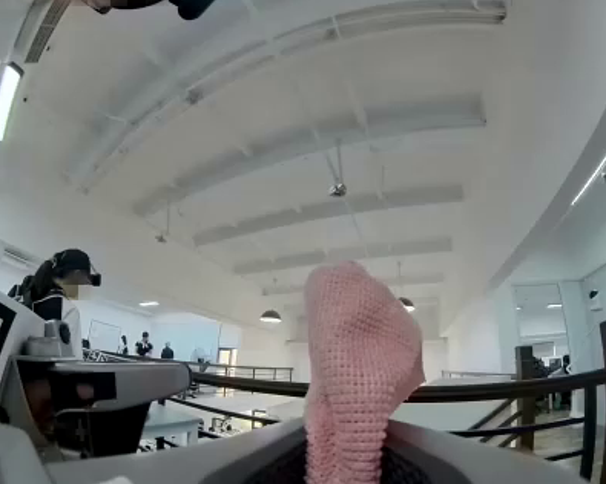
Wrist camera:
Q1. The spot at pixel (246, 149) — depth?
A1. 336.0 cm from the camera.

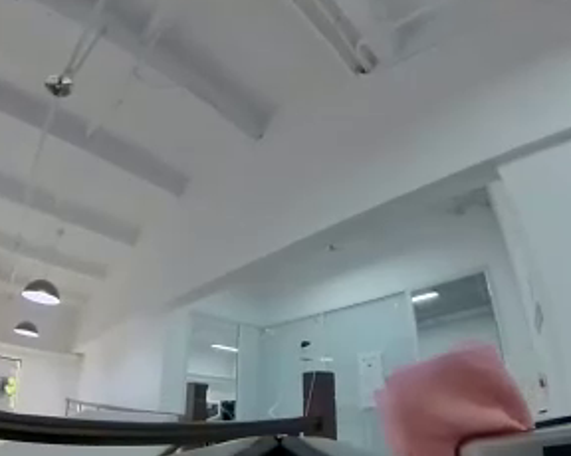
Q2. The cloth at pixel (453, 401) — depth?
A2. 16.4 cm from the camera.

